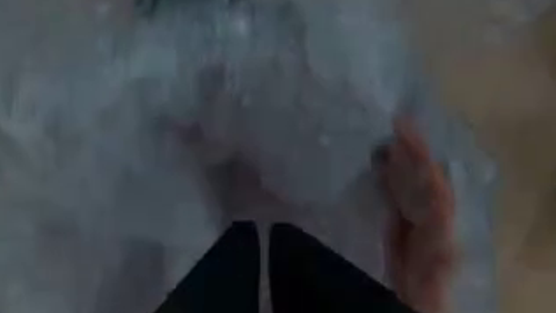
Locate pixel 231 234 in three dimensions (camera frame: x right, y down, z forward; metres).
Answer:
(-0.008, 0.013, 0.094)

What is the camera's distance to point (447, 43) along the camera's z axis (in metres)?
0.217

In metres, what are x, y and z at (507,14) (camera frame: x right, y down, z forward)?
(0.082, -0.051, 0.216)

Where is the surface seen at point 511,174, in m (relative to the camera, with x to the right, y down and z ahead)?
(0.090, 0.007, 0.236)

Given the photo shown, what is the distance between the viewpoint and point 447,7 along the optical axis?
0.213m

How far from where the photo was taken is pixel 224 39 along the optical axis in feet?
0.493

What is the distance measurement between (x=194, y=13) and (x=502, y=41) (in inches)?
4.86

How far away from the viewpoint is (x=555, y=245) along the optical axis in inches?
9.74

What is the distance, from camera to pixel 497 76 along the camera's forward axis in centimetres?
22.3

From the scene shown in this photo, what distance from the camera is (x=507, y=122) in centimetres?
22.9

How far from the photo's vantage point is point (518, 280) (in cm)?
25.1

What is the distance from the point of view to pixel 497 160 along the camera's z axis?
0.765ft

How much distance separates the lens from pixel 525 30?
219mm
